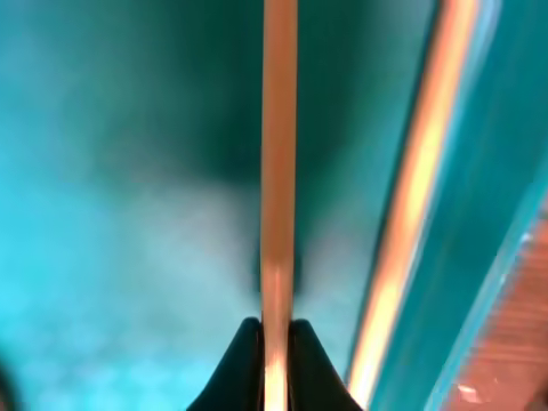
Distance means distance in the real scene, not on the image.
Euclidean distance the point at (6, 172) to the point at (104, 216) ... 24 mm
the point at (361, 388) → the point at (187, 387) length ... 60 mm
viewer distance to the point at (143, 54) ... 74 mm
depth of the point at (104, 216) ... 94 mm
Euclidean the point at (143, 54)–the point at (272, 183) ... 38 mm
